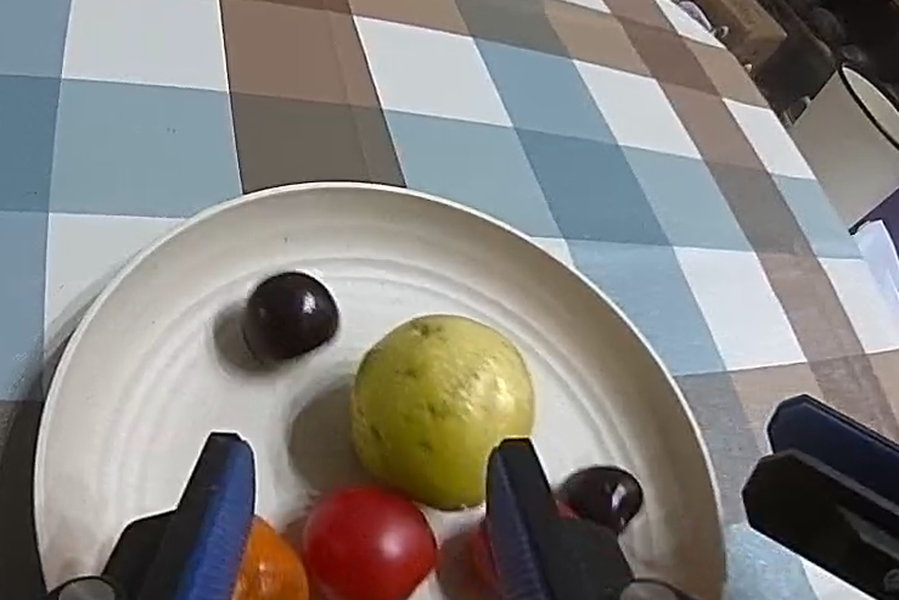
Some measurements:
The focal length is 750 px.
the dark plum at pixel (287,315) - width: 26 mm
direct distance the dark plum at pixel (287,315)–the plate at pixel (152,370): 39 mm
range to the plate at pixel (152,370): 191 mm
